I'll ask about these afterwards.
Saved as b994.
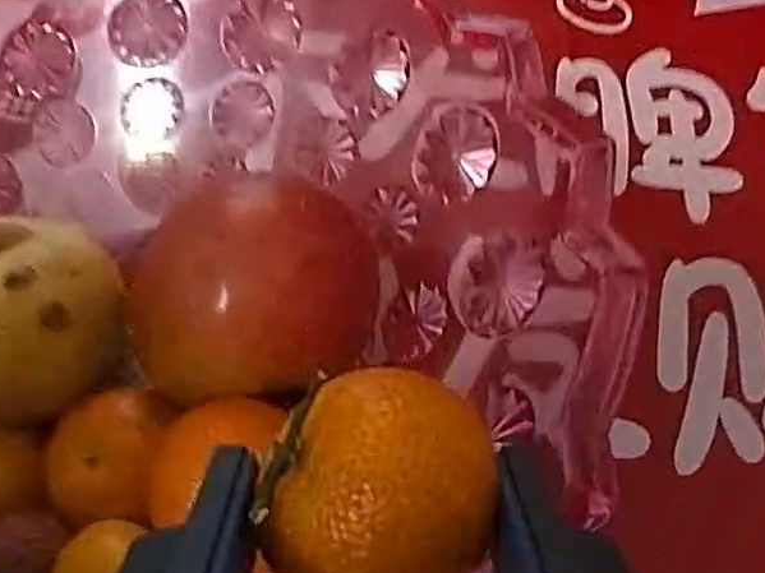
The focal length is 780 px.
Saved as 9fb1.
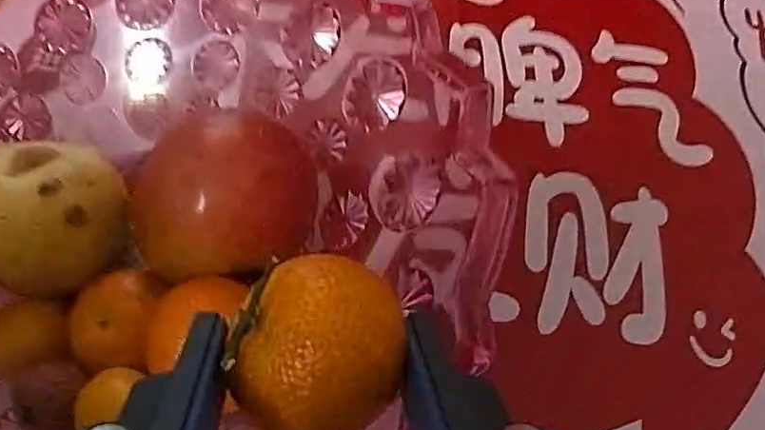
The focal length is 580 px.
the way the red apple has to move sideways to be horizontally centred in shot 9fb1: right.
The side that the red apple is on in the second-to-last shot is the left.
